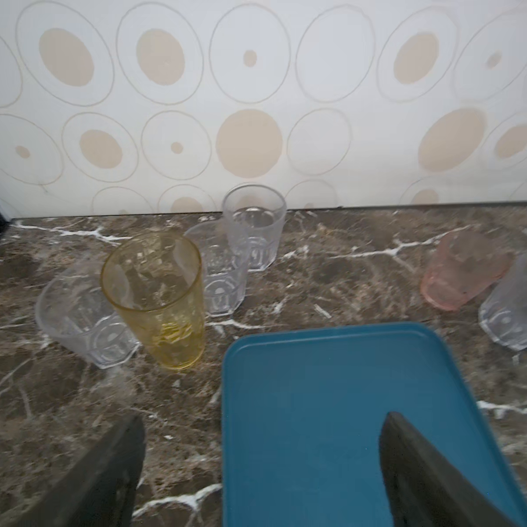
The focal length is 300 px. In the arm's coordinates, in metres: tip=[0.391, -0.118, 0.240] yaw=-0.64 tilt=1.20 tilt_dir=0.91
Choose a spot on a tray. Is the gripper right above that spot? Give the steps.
Tray: pixel (314, 387)
Spot straight below the gripper: (245, 509)
Gap right in the image ≈ 0.074 m
Gap up in the image ≈ 0.100 m
Image right, in the arm's axes = (cos(yaw), sin(yaw)) = (cos(-0.64), sin(-0.64)) = (0.802, -0.597)
Image up, in the arm's axes = (-sin(yaw), cos(yaw)) = (0.597, 0.802)
Move = gap right * image right + gap up * image up = 0.074 * (0.802, -0.597) + 0.100 * (0.597, 0.802) = (0.119, 0.036) m
New position = tip + move = (0.391, -0.118) + (0.119, 0.036) = (0.510, -0.082) m
Distance to move = sqrt(0.119^2 + 0.036^2) = 0.124 m
Lined up (within 0.02 m)? 0.124 >= 0.02, so no
